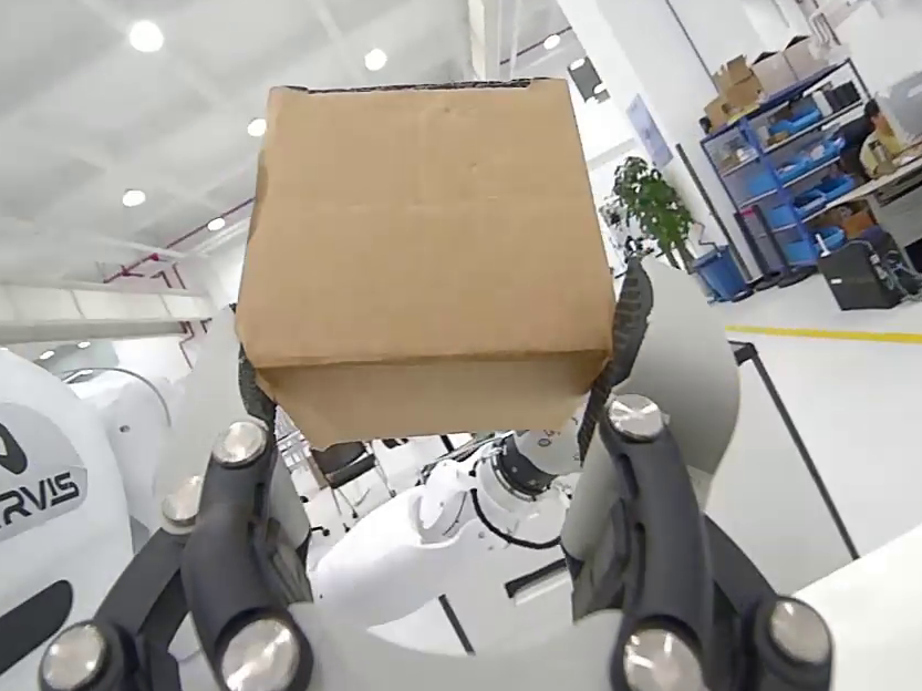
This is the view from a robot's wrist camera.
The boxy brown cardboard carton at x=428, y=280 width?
7.7cm
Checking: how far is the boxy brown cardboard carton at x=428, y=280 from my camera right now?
11.4cm
